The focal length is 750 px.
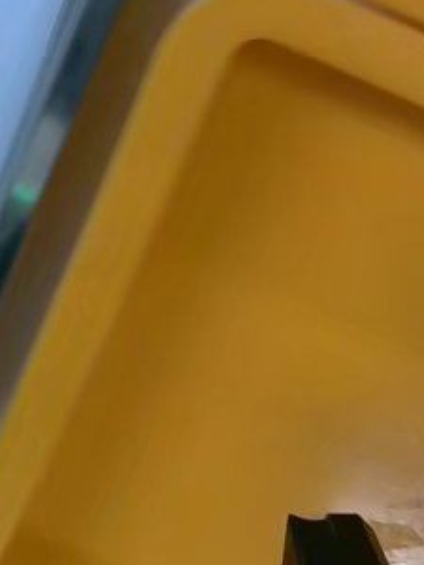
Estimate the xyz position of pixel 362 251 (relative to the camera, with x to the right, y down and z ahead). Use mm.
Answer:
(51, -11, 264)

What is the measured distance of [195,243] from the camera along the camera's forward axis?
0.870ft

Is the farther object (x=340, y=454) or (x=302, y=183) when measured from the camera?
(x=340, y=454)

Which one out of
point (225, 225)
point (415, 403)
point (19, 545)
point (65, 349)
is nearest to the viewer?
point (65, 349)

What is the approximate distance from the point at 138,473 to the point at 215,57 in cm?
18.6

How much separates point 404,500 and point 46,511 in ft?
0.464

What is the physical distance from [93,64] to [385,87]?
0.286ft

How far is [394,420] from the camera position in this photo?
29.0 centimetres

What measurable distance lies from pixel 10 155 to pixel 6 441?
0.311ft

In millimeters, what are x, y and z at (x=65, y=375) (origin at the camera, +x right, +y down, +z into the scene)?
(-42, 26, 216)

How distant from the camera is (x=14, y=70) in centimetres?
24.1

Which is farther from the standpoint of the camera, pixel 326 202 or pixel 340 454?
pixel 340 454

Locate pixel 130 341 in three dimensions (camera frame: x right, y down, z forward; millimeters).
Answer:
(-31, 22, 282)

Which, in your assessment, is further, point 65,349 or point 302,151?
point 302,151

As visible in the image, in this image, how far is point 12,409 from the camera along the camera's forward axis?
222 millimetres

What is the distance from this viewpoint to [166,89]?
0.587 feet

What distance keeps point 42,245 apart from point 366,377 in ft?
0.415

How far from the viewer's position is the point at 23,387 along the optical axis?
0.219 metres

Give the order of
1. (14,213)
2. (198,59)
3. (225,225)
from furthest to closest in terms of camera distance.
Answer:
(225,225), (14,213), (198,59)

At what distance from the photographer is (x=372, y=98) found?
24.2 centimetres

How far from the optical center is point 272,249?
265 millimetres

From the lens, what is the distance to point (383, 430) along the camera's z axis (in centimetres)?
29.2
